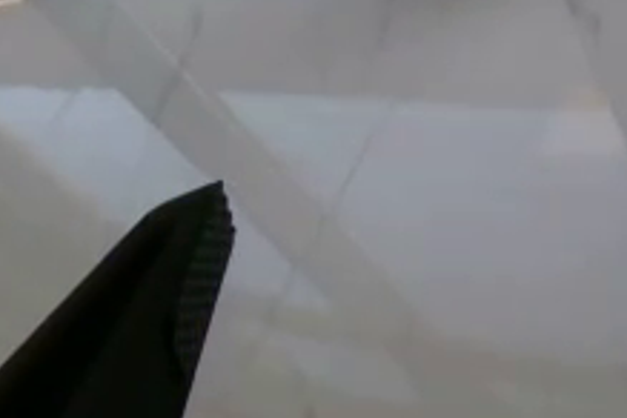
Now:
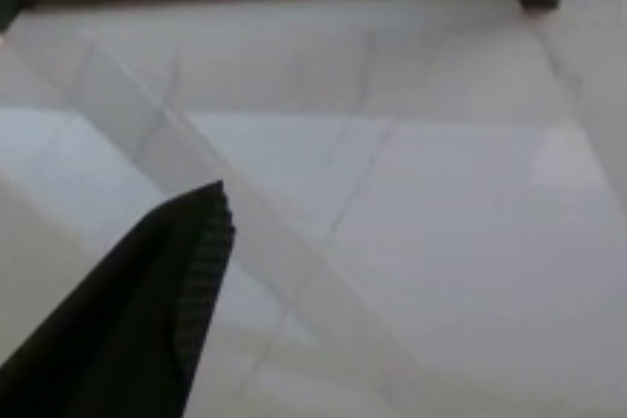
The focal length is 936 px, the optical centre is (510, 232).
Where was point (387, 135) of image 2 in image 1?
[407, 77]
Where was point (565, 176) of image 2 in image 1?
[583, 110]
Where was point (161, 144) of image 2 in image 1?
[178, 103]
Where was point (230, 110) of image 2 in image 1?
[251, 57]
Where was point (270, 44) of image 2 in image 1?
out of view
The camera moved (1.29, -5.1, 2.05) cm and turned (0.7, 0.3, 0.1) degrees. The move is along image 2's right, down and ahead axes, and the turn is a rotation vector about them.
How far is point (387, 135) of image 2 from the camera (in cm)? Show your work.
In image 1: (407, 77)
Lens distortion: small
Corrected for the turn = (407, 77) rotated by (-0.7, -0.3, -0.1) degrees = (402, 89)
Parallax in y = 89 − 135 = -46 px
Pixels from centre = 89 − 232 = -143 px
Depth = (focal length × move down − pixels from centre × move ahead) / parallax = (936 × (-5.1) − (-143) × 2.05) / (-46) = (-4773.6 − (-293.15)) / (-46) = -4480.45 / (-46) = 97.4 cm
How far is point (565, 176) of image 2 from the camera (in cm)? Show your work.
In image 1: (583, 110)
Lens distortion: small
Corrected for the turn = (583, 110) rotated by (-0.7, -0.3, -0.1) degrees = (578, 122)
Parallax in y = 122 − 176 = -54 px
Pixels from centre = 122 − 232 = -110 px
Depth = (focal length × move down − pixels from centre × move ahead) / parallax = (936 × (-5.1) − (-110) × 2.05) / (-54) = (-4773.6 − (-225.5)) / (-54) = -4548.1 / (-54) = 84.2 cm
